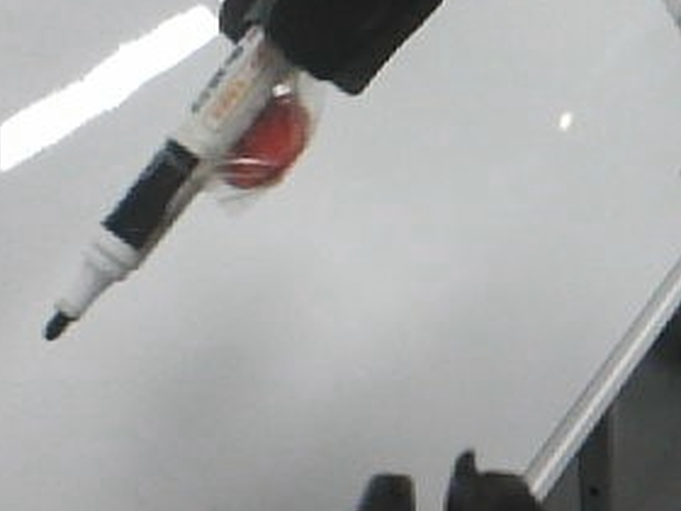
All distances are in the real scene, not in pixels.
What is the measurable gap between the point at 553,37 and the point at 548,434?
0.23 metres

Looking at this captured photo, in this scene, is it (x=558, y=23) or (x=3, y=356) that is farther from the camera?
(x=558, y=23)

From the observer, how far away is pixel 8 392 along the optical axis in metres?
0.44

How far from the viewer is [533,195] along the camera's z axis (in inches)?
24.79

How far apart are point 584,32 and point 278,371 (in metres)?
0.31

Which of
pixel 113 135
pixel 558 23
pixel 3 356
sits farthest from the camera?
pixel 558 23

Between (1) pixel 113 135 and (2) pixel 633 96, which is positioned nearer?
(1) pixel 113 135

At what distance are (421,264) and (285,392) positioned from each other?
104 millimetres

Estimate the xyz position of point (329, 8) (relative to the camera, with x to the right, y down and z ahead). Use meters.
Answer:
(-0.003, -0.062, 0.303)

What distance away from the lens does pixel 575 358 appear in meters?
0.62

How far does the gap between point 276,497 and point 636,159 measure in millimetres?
326

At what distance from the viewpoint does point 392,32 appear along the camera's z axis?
0.31m

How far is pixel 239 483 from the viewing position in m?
0.48

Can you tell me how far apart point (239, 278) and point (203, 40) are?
0.345ft

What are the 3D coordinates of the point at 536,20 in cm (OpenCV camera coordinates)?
(10.9, -13.1, 66.1)

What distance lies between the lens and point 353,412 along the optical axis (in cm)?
52.7

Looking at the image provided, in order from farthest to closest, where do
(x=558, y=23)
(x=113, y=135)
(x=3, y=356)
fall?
(x=558, y=23), (x=113, y=135), (x=3, y=356)

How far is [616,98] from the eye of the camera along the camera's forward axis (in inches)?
27.44

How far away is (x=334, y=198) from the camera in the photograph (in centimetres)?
54.7

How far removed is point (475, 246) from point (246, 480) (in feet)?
0.58

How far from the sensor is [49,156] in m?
0.47

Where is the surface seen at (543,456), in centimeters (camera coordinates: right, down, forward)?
(10.3, 10.2, 59.8)

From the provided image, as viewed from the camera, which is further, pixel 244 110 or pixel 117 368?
pixel 117 368
